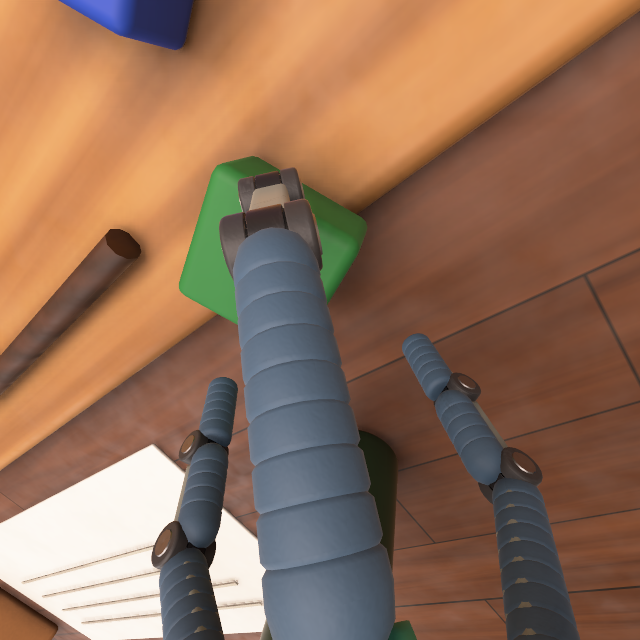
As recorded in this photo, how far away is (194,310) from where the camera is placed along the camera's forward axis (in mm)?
243

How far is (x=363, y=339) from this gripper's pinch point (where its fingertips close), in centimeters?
8.4

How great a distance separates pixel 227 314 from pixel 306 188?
0.074m

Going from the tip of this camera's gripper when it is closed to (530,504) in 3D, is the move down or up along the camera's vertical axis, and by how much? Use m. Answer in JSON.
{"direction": "down", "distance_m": 0.056}

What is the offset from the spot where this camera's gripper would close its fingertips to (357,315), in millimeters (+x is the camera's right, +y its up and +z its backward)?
(31, 5, -67)

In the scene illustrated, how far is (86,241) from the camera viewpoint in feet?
0.773

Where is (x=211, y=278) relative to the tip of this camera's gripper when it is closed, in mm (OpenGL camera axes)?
(-47, 22, 3)

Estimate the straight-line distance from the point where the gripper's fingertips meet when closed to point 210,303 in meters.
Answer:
0.051

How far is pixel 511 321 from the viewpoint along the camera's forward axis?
0.220 m

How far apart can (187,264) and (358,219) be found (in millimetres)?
87

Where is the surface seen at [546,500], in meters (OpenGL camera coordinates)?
(0.181, -0.144, -0.284)

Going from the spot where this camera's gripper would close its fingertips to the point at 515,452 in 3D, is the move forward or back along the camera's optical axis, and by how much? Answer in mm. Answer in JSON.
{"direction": "back", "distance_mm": 46}

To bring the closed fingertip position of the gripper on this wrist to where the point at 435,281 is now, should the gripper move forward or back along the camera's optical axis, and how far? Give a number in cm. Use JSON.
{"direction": "forward", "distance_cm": 4.2}

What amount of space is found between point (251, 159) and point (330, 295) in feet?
0.248

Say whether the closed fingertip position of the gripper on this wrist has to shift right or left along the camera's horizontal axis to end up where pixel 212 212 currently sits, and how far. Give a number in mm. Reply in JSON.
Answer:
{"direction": "left", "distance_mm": 42}

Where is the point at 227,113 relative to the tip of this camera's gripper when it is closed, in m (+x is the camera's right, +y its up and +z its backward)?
(-0.040, 0.105, -0.001)

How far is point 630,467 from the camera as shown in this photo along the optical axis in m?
0.251

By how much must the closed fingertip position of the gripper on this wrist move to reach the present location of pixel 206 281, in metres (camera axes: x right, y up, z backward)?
(-0.050, 0.021, 0.001)

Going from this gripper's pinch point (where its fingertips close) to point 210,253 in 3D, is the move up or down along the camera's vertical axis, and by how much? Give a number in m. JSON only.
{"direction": "up", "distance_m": 0.033}

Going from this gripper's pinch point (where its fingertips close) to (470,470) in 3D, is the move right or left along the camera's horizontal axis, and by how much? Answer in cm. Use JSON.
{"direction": "right", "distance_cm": 6.2}
